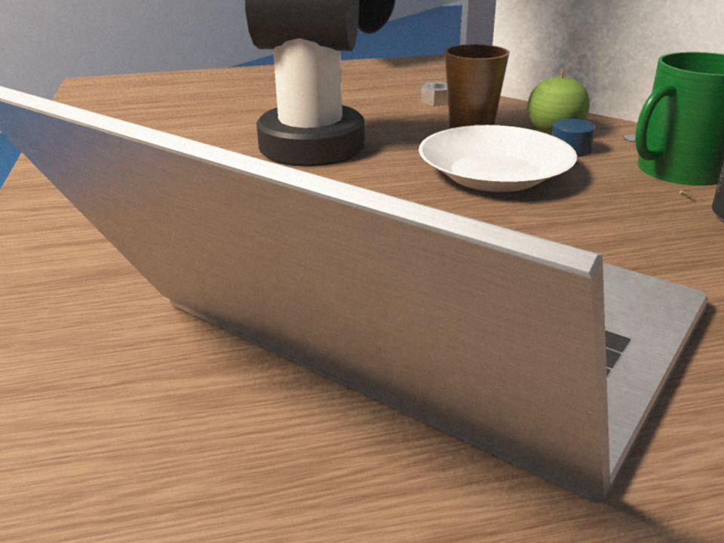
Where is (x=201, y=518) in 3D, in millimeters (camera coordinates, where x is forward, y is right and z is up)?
(337, -78, -120)

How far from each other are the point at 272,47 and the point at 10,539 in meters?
0.52

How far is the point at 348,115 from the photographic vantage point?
2.498 ft

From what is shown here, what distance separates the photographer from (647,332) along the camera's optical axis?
17.53 inches

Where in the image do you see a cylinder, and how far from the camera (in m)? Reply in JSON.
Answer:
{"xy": [575, 134], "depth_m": 0.727}

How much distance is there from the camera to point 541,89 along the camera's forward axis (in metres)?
0.77

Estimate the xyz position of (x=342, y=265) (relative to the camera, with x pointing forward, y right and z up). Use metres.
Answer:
(0.267, -0.008, 0.002)

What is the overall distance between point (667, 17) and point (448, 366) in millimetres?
646

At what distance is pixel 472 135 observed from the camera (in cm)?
75.1

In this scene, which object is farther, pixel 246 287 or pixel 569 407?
pixel 246 287

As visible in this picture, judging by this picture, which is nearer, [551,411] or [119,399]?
[551,411]

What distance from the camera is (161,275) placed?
44.6 centimetres

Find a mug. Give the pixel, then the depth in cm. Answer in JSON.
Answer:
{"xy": [684, 120], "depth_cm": 64.9}

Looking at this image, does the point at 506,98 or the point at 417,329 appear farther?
the point at 506,98

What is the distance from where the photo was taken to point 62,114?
30.1cm

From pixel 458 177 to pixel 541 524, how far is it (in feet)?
1.25

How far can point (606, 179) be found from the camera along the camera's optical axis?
68.8cm

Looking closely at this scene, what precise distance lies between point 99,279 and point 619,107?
2.084 ft

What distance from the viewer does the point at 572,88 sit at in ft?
2.50
